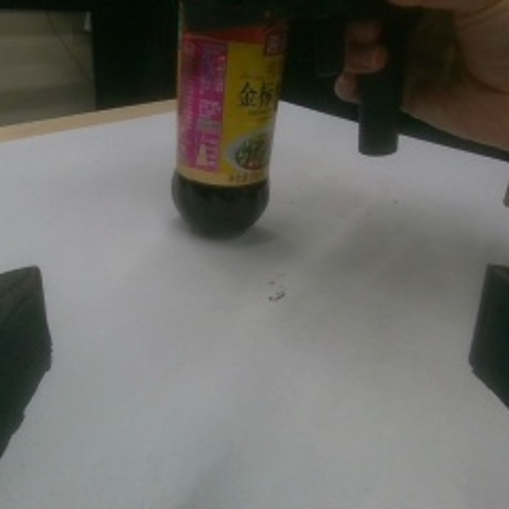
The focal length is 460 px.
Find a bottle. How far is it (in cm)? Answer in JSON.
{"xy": [232, 58], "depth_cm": 24.2}
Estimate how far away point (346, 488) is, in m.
0.168
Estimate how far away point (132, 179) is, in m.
0.383
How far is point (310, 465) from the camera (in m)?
0.174
